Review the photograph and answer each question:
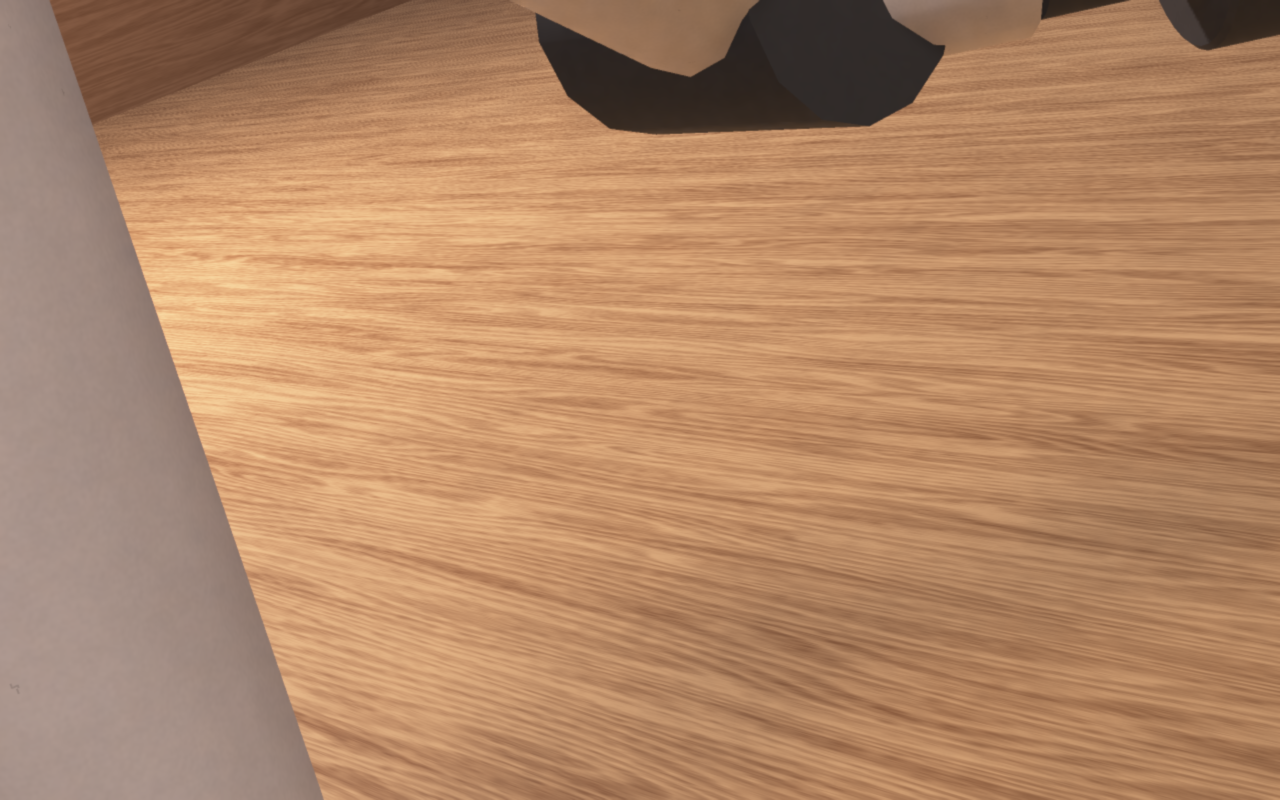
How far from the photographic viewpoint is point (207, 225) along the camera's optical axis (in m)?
1.93

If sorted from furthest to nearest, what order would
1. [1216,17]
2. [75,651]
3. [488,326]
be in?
[488,326], [1216,17], [75,651]

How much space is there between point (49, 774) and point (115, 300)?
51 mm

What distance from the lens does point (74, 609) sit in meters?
0.19

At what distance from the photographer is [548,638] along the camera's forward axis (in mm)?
788

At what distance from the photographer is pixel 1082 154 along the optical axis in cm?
124.4

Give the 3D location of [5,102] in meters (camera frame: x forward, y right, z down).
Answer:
(0.183, -0.065, -0.030)

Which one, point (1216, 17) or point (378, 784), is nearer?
point (1216, 17)

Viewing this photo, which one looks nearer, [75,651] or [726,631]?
[75,651]

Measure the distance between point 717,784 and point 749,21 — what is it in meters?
0.33

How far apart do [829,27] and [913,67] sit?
1.21 inches

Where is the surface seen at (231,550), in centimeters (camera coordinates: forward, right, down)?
(21.4, -4.9, 1.8)

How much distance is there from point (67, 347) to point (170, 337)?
1.36 m

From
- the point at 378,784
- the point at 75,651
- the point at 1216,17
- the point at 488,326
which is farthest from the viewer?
the point at 488,326

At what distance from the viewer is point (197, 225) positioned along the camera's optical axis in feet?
6.37

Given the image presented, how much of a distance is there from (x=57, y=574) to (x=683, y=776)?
0.49 meters

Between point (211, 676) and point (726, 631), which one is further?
point (726, 631)

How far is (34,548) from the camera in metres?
0.19

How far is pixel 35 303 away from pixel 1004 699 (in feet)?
1.67

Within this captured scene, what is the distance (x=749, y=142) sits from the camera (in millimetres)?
1565

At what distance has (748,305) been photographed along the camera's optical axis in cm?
114.3

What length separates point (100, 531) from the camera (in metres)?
0.19

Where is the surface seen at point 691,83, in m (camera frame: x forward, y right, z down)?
(0.435, 0.013, -0.077)
